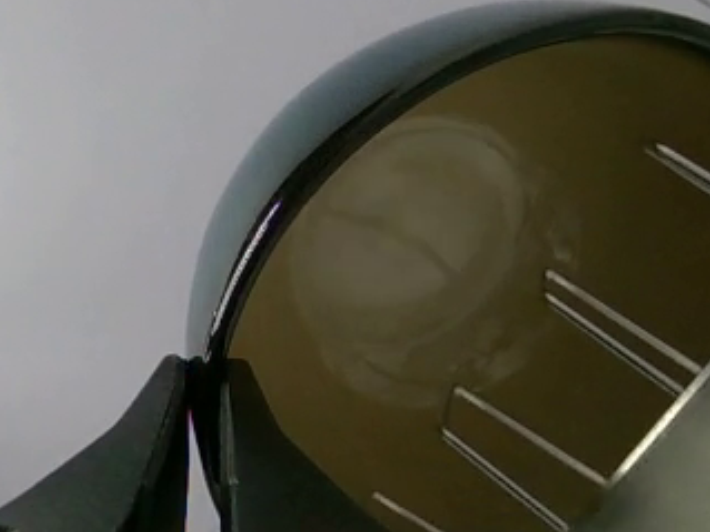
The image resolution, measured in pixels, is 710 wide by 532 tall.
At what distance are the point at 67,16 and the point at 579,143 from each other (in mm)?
480

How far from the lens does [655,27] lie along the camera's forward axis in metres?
0.135

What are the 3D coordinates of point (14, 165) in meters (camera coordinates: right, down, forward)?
(-0.243, -0.072, 0.599)

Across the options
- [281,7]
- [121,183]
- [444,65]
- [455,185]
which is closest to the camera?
[444,65]

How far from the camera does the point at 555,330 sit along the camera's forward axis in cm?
18.6

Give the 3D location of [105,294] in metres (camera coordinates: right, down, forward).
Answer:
(-0.179, 0.021, 0.610)

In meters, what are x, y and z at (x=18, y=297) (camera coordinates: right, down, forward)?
(-0.252, 0.023, 0.630)

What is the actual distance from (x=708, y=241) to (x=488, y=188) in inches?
1.62

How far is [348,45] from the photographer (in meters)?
0.526

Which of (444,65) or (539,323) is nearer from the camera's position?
(444,65)

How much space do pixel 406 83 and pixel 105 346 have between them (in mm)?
539

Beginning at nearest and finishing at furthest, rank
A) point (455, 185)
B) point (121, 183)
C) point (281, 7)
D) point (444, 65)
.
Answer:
point (444, 65) < point (455, 185) < point (281, 7) < point (121, 183)

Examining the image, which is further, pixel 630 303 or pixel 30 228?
pixel 30 228

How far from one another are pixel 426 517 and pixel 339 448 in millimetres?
25

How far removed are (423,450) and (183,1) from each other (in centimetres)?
42.9

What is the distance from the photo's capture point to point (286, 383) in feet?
0.542

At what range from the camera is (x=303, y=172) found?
0.122 metres

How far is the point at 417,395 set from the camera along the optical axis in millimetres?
184

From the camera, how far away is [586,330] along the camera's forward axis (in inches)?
7.26

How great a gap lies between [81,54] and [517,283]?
1.517 ft

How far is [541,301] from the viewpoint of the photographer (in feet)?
0.603

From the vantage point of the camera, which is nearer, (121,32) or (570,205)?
(570,205)

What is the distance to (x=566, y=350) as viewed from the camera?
18.7 cm
